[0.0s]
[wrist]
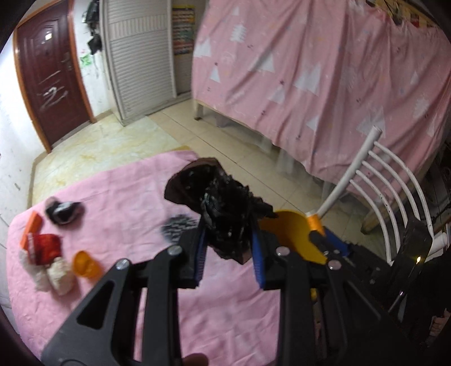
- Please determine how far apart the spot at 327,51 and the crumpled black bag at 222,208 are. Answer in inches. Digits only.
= 45.5
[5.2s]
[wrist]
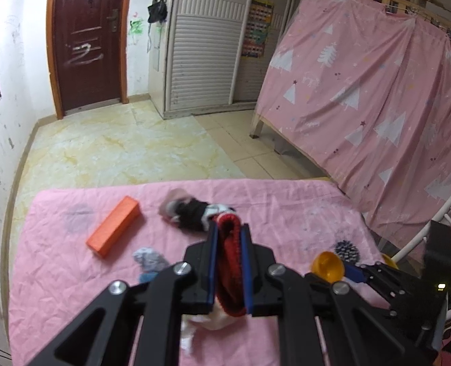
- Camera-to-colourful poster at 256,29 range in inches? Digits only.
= 68.9
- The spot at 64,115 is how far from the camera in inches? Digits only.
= 70.9
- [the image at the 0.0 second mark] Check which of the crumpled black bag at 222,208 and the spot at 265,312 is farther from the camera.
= spot at 265,312
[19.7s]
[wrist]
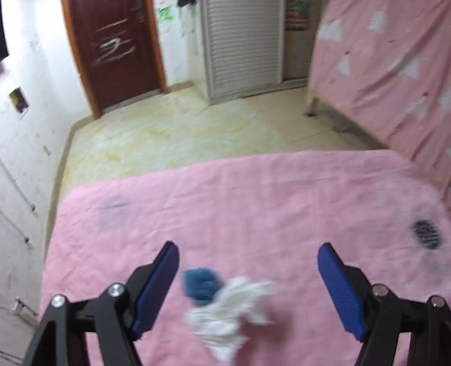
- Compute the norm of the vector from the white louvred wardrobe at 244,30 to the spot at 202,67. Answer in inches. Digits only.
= 19.6
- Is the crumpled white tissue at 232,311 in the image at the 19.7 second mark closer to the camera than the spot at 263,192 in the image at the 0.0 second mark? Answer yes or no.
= yes
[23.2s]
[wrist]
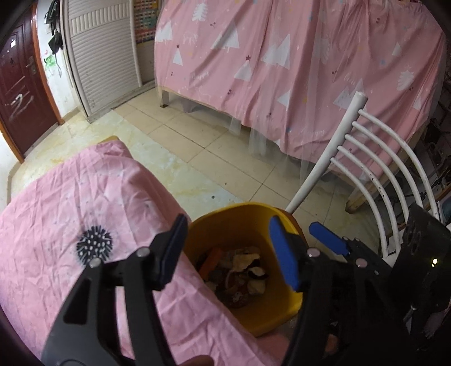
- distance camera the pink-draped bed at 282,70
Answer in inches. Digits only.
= 32.5
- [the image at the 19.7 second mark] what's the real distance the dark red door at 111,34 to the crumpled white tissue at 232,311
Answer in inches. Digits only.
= 97.3
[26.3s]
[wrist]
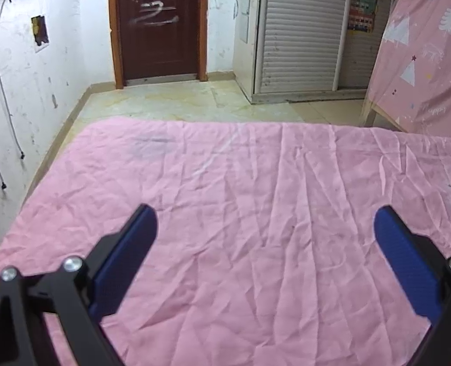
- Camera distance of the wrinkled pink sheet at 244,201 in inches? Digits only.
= 9.0
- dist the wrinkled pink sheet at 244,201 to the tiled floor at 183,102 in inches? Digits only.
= 79.9
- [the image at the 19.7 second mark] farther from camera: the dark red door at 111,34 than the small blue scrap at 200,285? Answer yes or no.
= yes
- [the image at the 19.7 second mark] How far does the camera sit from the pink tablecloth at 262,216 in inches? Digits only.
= 9.5
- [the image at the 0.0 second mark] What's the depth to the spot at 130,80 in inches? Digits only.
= 56.5
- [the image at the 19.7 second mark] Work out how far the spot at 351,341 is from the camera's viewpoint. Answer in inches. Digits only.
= 5.4
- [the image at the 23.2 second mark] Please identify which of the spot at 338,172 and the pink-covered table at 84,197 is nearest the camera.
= pink-covered table at 84,197
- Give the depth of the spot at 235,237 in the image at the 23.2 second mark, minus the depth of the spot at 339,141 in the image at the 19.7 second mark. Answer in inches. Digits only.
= -43.5
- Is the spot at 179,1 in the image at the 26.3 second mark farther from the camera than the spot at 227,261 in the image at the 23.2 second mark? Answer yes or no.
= yes
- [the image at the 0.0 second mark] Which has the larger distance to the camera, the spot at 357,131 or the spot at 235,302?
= spot at 357,131
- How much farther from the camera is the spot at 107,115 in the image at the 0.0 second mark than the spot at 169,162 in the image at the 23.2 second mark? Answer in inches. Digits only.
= 29.1
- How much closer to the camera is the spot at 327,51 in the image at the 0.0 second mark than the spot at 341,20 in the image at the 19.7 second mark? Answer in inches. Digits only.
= 13.3
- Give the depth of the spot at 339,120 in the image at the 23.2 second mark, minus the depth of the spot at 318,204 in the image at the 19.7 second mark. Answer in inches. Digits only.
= 22.6
